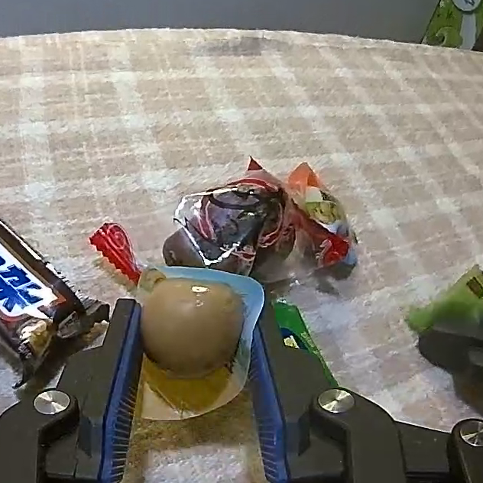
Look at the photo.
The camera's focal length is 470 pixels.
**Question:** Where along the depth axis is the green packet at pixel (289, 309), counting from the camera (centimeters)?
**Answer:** Estimated at 15.9 cm.

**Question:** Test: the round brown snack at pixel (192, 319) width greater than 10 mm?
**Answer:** Yes

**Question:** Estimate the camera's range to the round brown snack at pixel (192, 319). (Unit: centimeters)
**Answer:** About 10.5 cm.

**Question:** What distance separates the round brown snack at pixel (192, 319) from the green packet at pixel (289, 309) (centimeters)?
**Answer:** Approximately 6.5 cm.

